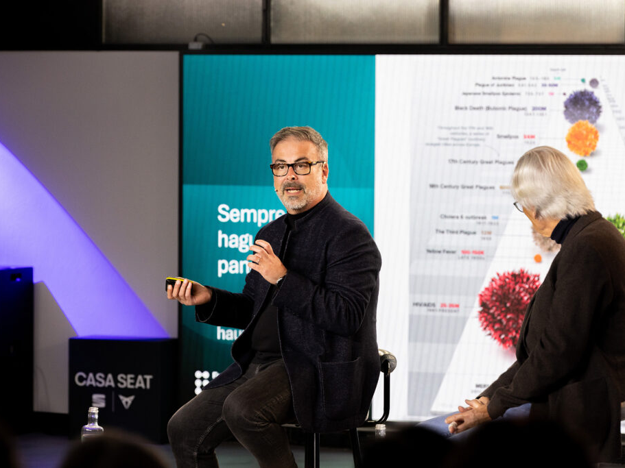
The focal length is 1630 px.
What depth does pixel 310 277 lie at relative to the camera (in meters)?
5.64

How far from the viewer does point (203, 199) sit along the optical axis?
896 centimetres

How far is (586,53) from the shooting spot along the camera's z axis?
8.39m

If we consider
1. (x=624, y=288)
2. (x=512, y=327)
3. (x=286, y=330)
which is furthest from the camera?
(x=512, y=327)

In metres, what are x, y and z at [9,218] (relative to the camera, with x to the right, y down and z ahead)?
(-1.86, -0.09, 10.05)

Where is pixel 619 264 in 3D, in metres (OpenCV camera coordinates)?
(0.87, 0.09, 4.59)

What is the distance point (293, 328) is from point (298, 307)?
268 millimetres

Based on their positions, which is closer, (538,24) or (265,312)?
(265,312)

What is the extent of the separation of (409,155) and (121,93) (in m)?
2.07

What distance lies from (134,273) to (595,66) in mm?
3098

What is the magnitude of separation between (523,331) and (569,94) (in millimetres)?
3643

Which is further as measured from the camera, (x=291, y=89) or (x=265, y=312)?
(x=291, y=89)

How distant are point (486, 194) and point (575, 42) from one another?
1.08 m

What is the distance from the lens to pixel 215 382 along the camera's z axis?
590cm

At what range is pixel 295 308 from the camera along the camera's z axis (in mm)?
5258

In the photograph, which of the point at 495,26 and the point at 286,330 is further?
the point at 495,26

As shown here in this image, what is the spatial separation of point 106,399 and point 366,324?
4003 mm

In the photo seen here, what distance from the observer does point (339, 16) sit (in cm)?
939

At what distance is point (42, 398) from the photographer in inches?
395

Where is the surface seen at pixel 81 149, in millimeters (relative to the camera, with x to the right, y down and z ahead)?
(-1407, -518, 9924)

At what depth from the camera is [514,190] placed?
4.97 m

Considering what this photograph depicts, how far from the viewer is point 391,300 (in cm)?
861

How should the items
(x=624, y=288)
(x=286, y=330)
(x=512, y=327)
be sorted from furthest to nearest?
(x=512, y=327) → (x=286, y=330) → (x=624, y=288)
